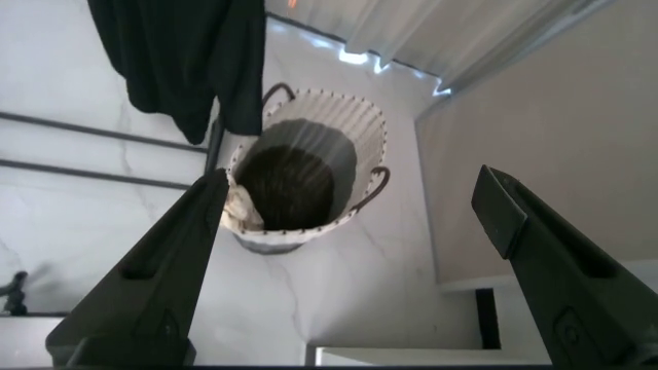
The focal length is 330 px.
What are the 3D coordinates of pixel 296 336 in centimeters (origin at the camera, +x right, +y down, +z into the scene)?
(-9.9, 48.6, 107.8)

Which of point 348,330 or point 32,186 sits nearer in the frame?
point 32,186

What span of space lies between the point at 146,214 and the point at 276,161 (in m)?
0.438

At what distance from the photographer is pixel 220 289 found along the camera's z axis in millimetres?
1035

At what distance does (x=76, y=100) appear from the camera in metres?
1.033

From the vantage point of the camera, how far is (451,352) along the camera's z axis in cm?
116.4

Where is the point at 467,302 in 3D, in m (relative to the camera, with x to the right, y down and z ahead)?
(0.587, 0.486, 1.391)

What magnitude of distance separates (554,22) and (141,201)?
1.633m

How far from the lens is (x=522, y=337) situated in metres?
1.194

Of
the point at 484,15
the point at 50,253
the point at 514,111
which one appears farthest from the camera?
the point at 484,15

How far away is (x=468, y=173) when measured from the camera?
1310mm

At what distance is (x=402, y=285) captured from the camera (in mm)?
1293

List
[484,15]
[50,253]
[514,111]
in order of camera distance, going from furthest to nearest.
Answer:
[484,15]
[514,111]
[50,253]

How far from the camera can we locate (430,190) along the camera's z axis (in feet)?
4.830

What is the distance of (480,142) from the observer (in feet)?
4.193

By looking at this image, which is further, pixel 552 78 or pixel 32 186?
pixel 552 78

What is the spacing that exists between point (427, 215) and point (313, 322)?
67.9cm

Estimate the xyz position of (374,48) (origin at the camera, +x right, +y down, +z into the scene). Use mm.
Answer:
(225, -653, 1574)

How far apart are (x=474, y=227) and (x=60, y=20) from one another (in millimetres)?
1605

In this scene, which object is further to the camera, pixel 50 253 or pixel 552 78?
pixel 552 78

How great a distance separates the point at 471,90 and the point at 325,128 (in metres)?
0.714

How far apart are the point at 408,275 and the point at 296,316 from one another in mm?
481

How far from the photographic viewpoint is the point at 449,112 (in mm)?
1438
